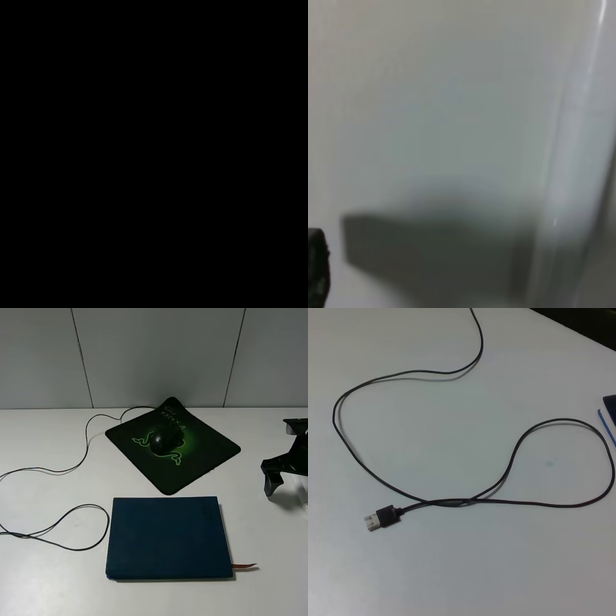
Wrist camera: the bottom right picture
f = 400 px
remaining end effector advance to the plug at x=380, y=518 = 20.5 cm
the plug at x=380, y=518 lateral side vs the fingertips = Left
